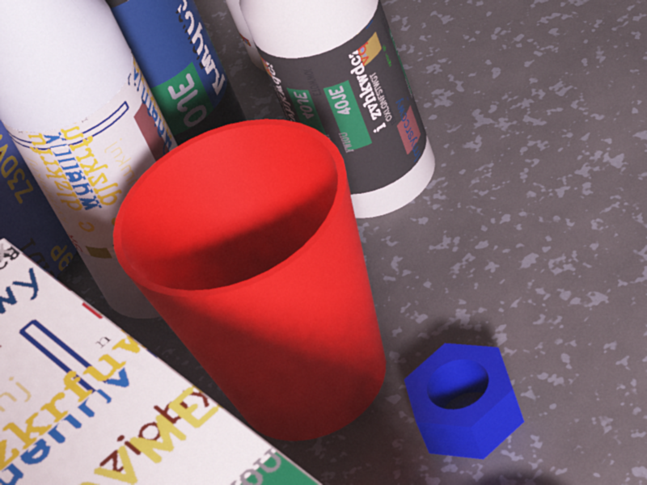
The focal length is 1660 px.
Give the depth of the nut at (472,420) relative to the camera. [inches]
=> 24.3 inches
depth from camera for the cup at (235,230)
[inches]
=> 26.5 inches
Range to point (192,305), in inches?
=> 23.3 inches
Between point (204,18) and point (277,437), which is further from where the shot was taken?
=> Point (204,18)
How far does point (565,170) lie from the point of view of this shot, in inches?
=> 28.5 inches
